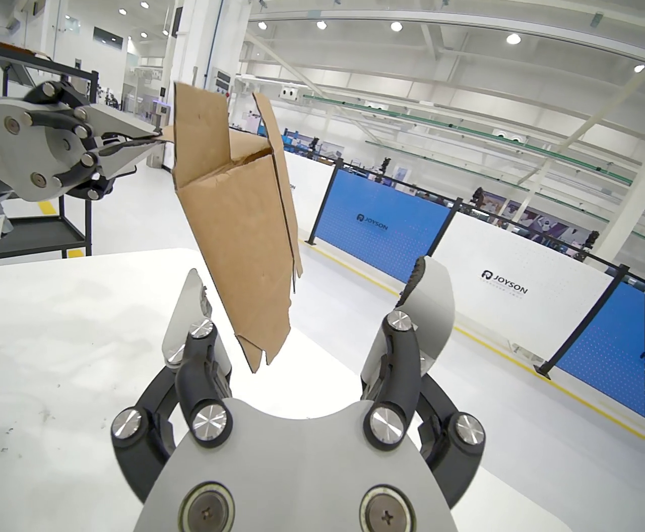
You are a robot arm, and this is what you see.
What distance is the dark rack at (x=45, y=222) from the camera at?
~1.15m
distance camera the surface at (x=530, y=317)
~2.07m
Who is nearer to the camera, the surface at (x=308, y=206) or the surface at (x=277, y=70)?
the surface at (x=308, y=206)
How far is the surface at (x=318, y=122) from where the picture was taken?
~4.74m
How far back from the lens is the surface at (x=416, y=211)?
~2.55m
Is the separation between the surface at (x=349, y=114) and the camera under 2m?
no
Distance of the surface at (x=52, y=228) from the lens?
~1.13m
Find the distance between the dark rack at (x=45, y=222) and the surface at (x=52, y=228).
~0.08m
